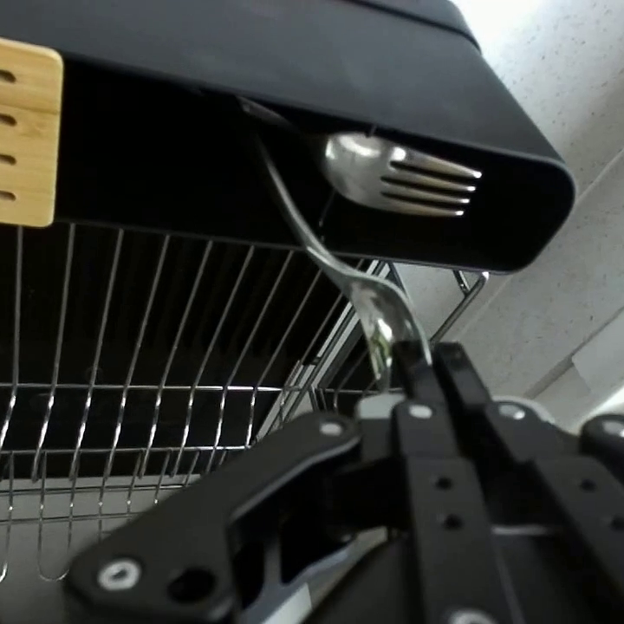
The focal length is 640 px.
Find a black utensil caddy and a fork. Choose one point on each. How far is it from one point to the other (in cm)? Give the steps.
Black utensil caddy: at (306, 52), depth ≈ 22.7 cm
Fork: at (395, 173), depth ≈ 22.0 cm
Gap in the image plane ≈ 5.4 cm
Depth gap = 22.7 − 22.0 = 0.7 cm
Distance = √(gap in the image plane² + depth gap²) = √(5.4² + 0.7²) = 5.4 cm
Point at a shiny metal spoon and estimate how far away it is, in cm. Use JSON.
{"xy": [388, 316], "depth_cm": 16.3}
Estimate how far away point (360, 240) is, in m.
0.253
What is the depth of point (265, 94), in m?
0.194
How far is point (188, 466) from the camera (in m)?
0.572
